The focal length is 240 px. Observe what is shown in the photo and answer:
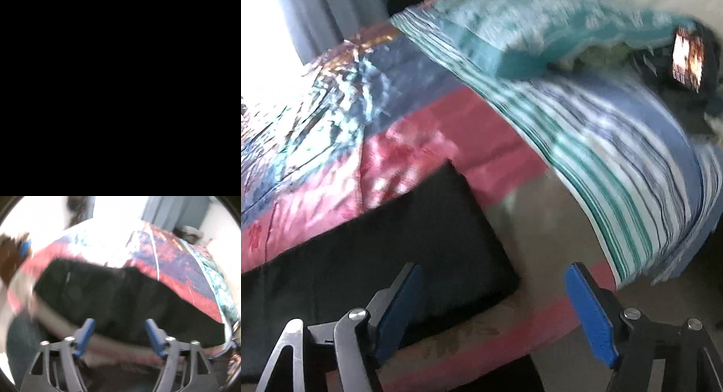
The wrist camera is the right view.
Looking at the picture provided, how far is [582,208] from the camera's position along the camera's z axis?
0.21 meters

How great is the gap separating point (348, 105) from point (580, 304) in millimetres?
620

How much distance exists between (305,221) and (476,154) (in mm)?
280

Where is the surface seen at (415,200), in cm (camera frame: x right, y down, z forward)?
(-6.6, 0.4, 23.7)

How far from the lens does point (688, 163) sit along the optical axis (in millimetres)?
210

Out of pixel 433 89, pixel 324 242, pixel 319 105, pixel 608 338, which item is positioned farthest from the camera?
pixel 319 105

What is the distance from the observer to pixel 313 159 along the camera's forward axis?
395 mm

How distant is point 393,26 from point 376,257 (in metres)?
1.18

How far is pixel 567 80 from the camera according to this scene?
0.35m

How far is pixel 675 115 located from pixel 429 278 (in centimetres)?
37.0

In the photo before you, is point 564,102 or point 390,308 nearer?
point 390,308

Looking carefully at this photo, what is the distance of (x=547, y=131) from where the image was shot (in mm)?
290

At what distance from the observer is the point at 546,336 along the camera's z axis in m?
0.18

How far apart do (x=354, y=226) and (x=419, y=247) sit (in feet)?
0.27

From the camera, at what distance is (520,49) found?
0.34 metres

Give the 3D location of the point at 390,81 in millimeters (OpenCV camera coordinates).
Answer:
(-225, -275, 503)

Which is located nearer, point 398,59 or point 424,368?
point 424,368

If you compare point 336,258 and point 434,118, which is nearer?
point 336,258

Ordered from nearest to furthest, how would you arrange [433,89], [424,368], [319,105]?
[424,368], [433,89], [319,105]

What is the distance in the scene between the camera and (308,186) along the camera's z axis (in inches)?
13.57

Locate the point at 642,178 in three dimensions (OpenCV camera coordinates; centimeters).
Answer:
(17.2, -2.0, 21.6)

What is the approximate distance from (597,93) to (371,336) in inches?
15.14

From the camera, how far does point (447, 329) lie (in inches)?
7.13
